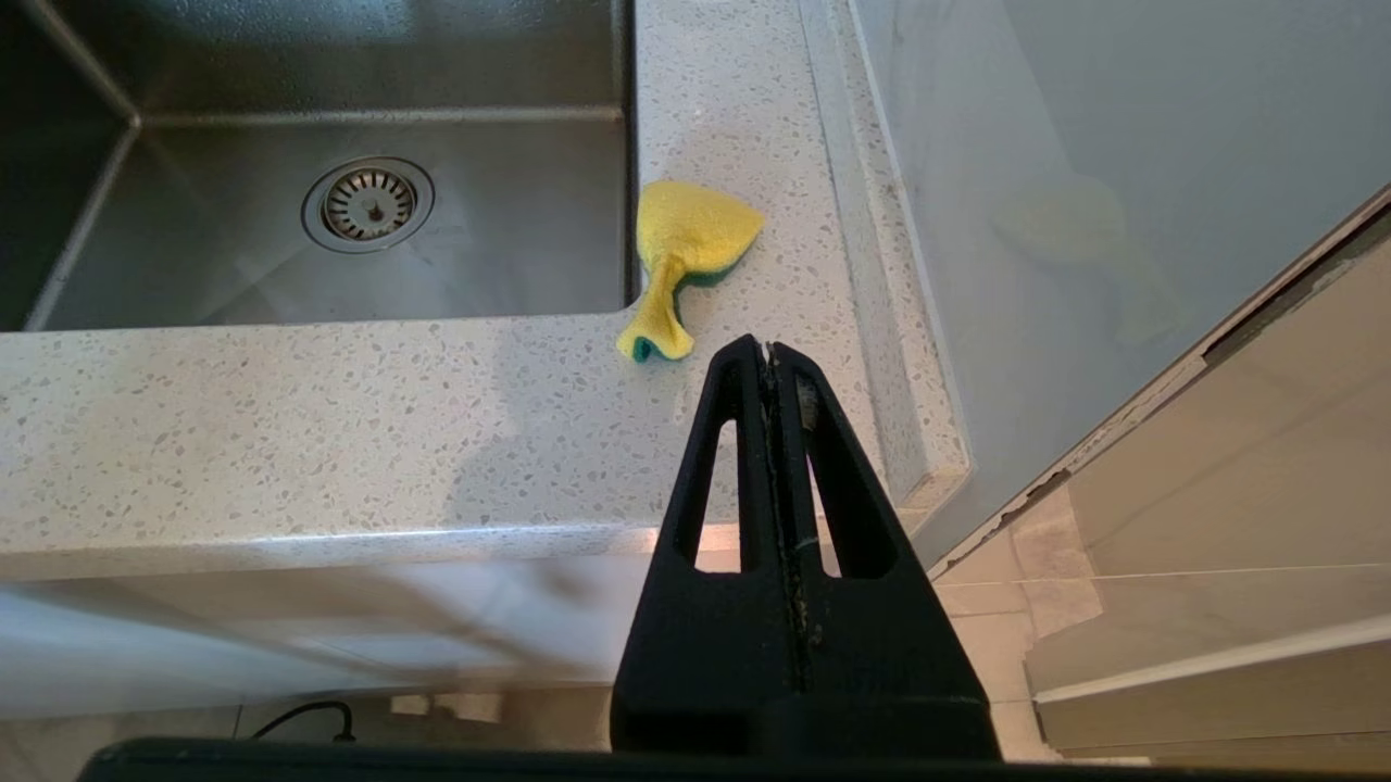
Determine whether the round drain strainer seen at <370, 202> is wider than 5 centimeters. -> yes
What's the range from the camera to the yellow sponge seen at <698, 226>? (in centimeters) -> ~29.5 centimeters
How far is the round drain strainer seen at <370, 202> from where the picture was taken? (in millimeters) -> ~619 millimeters
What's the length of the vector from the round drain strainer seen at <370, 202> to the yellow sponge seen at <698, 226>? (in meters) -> ~0.447 meters
